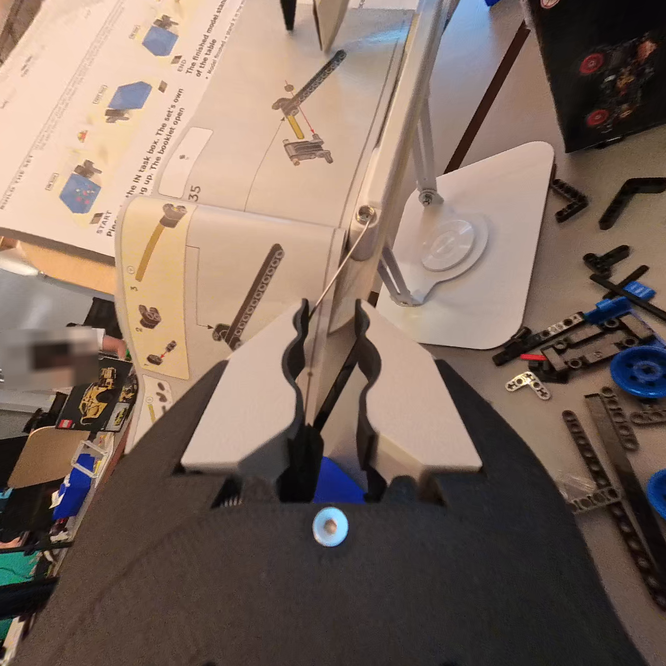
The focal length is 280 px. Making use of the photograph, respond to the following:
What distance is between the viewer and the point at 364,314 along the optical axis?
0.395ft

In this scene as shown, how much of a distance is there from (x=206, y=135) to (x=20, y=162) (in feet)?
0.442

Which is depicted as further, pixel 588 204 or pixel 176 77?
pixel 588 204

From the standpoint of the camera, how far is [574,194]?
0.242 metres

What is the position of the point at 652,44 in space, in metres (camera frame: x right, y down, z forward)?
(0.205, -0.184, 0.179)

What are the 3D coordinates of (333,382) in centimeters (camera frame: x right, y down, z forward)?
(0.1, 6.8, 38.8)

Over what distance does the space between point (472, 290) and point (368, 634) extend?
0.292 meters

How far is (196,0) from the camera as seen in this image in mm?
209

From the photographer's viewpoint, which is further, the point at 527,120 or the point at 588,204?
the point at 527,120

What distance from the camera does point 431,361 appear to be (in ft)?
0.304

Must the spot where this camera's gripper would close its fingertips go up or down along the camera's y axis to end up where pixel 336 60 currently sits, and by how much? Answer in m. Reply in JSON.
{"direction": "up", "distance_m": 0.169}

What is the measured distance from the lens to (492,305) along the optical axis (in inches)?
10.35

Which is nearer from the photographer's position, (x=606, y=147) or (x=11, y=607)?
(x=606, y=147)

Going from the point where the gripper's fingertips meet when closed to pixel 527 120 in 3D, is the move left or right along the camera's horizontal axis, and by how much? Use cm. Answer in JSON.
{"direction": "right", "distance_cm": 21.2}

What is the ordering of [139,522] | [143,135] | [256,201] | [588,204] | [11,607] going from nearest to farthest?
1. [139,522]
2. [256,201]
3. [143,135]
4. [588,204]
5. [11,607]

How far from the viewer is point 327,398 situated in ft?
1.261

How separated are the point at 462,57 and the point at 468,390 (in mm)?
572

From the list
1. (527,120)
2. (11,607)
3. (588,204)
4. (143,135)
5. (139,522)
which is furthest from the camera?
(11,607)

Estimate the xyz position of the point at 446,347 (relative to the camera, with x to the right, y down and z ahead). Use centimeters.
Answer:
(11.6, 1.5, 28.6)

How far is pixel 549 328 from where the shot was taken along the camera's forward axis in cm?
22.0

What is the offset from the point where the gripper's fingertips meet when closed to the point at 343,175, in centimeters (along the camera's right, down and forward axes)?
(0.6, -7.7, 1.3)

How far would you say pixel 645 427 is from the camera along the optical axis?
0.573 ft

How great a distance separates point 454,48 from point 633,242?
448 millimetres

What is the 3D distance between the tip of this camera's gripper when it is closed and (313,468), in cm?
13.3

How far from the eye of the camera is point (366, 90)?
0.181 meters

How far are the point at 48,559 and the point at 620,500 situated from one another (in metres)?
2.606

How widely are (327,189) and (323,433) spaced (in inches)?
11.72
